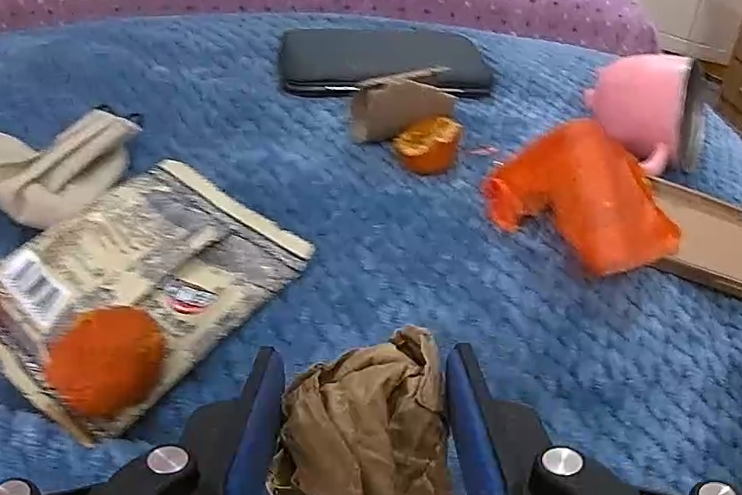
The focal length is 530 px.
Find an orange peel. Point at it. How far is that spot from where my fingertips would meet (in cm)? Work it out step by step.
Where the fingertips would meet: pixel (361, 369), depth ≈ 13.1 cm
Orange peel: pixel (427, 144), depth ≈ 27.8 cm
Ahead = object depth - fingertip depth = 27.8 - 13.1 = 14.7 cm
Right of the fingertips ≈ 3.4 cm
Down from the fingertips ≈ -8.0 cm
Straight-line distance = √(ahead² + right² + down²) = √(14.7² + 3.4² + (-8.0)²) = 17.1 cm
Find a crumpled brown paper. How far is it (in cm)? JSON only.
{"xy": [369, 439], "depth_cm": 10.5}
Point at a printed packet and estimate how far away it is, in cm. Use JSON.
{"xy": [157, 268], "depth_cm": 19.5}
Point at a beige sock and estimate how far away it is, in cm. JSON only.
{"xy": [61, 169], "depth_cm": 22.7}
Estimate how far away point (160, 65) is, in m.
0.360
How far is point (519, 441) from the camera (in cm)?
8.2
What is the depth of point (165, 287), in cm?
19.0
